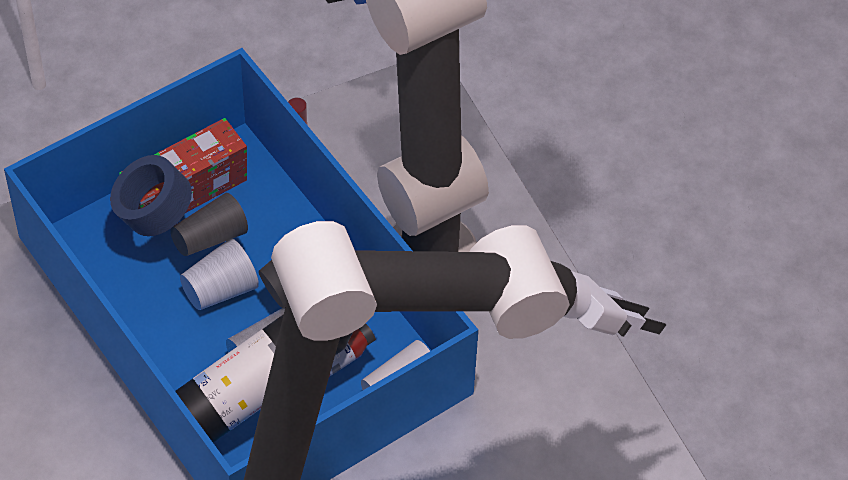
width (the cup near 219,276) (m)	0.07
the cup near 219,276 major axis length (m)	0.10
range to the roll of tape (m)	3.22
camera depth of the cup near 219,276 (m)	3.19
